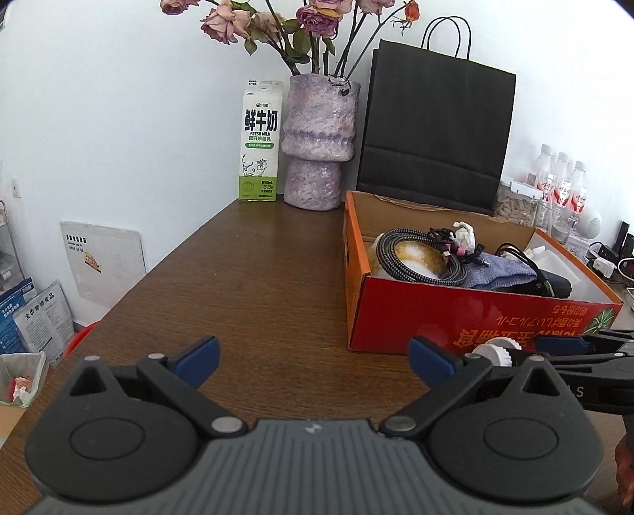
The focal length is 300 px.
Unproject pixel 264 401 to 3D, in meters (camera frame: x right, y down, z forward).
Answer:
(-0.034, 0.091, 0.181)

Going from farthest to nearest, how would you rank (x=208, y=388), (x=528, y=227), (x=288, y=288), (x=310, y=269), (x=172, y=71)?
1. (x=172, y=71)
2. (x=528, y=227)
3. (x=310, y=269)
4. (x=288, y=288)
5. (x=208, y=388)

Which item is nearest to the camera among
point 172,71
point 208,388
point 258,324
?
point 208,388

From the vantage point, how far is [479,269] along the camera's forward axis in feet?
0.845

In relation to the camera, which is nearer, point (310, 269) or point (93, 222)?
point (310, 269)

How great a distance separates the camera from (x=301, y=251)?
0.377 meters

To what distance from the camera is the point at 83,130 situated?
23.90 inches

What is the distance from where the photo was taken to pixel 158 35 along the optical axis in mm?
475

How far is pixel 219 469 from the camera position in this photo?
0.043 meters

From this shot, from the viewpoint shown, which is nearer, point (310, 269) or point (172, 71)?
point (310, 269)

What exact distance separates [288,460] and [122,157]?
0.849m

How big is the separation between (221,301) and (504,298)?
0.810ft

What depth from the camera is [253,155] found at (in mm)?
507

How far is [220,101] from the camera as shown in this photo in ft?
1.812

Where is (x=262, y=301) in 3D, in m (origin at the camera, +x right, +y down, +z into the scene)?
(-0.050, 0.034, 0.279)

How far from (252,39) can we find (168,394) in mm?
478

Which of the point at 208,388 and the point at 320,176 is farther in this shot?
the point at 320,176

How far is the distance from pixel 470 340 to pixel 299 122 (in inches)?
16.17

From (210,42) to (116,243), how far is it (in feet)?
2.084

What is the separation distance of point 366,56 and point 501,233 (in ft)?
1.357

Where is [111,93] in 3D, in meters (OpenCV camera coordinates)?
(-0.546, -0.463, 0.552)

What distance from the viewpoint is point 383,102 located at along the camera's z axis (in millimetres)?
428

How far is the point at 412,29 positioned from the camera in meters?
0.428
